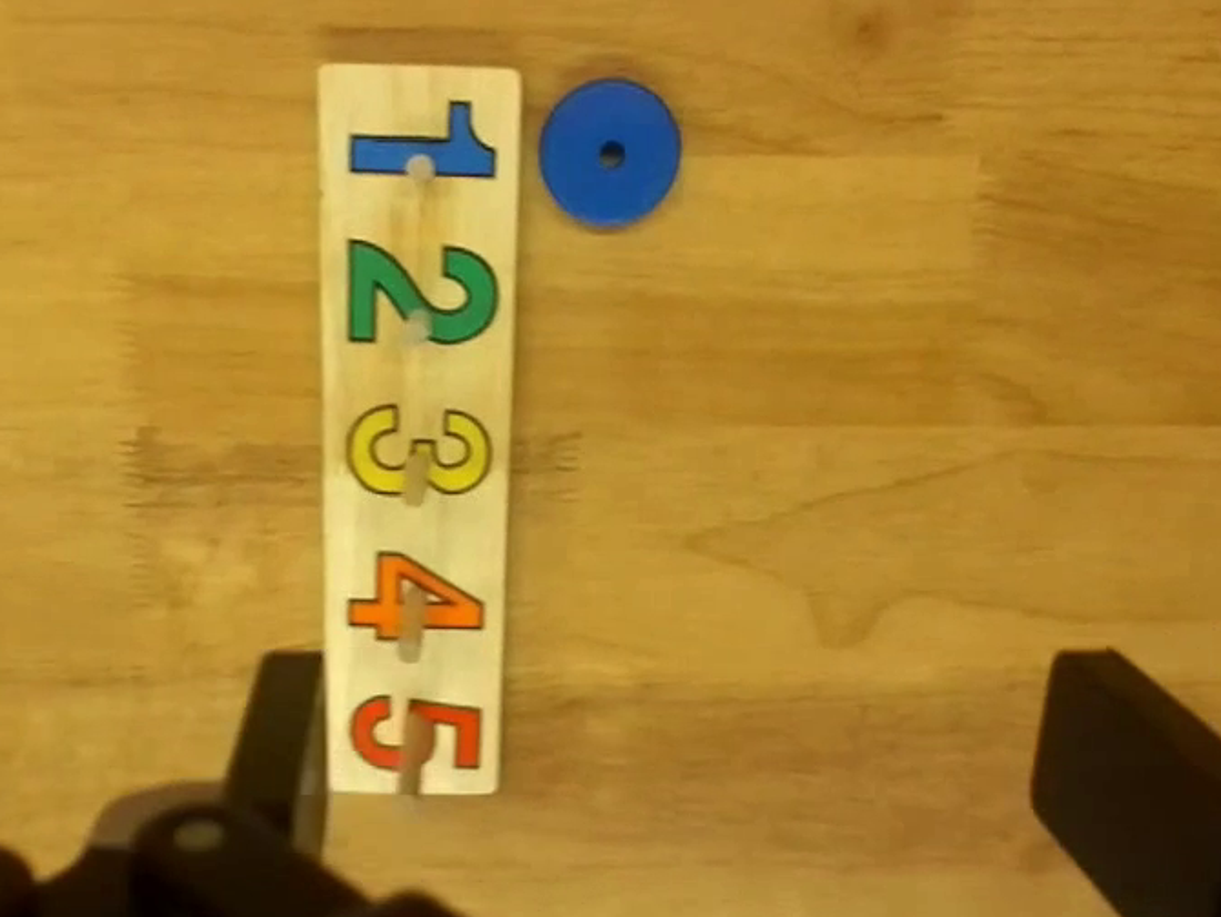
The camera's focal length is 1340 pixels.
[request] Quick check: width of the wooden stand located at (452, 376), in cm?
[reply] About 5.6 cm across.
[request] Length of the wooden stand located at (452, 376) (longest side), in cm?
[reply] Maybe 22.2 cm.
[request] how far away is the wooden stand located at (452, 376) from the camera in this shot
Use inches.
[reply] 15.4 in, roughly.
